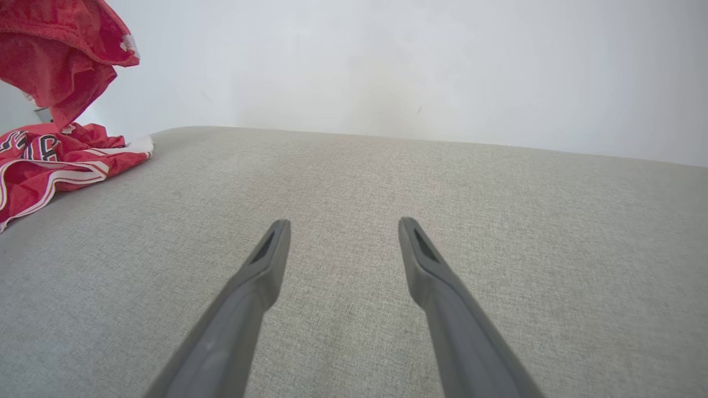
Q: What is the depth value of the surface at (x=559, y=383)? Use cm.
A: 14.0 cm
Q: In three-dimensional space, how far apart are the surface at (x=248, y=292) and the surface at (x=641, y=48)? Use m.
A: 0.648 m
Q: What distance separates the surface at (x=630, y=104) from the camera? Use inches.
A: 16.9 in
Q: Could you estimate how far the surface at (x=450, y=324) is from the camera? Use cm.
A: 6.9 cm
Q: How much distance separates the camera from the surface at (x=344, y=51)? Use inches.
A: 21.5 in
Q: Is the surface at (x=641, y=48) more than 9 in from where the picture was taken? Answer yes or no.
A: yes
